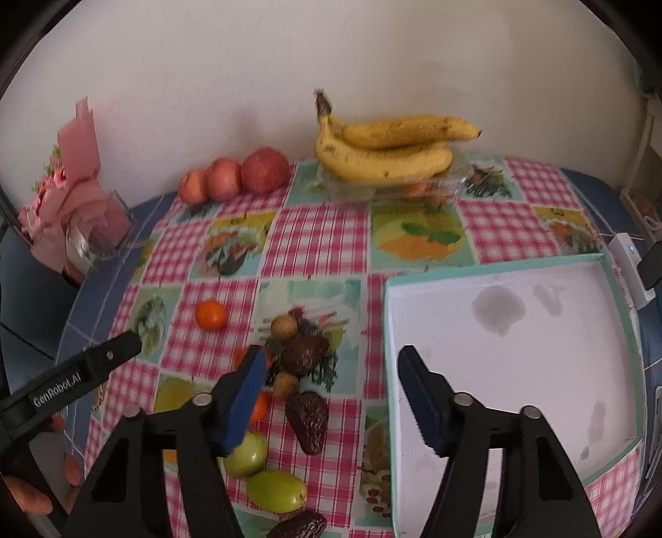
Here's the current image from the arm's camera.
pixel column 541, row 319 z-depth: 18 cm.
pixel column 278, row 134 depth value: 38 cm.
nearer item, pixel column 248, row 243 vs pixel column 409, row 431: Pixel column 409, row 431.
pixel column 214, row 177 z distance from camera: 36 cm.
farther from lens, pixel column 311, row 165 or pixel column 195, row 250: Pixel column 311, row 165.
pixel column 409, row 431 to pixel column 541, row 319 straight line: 17 cm.
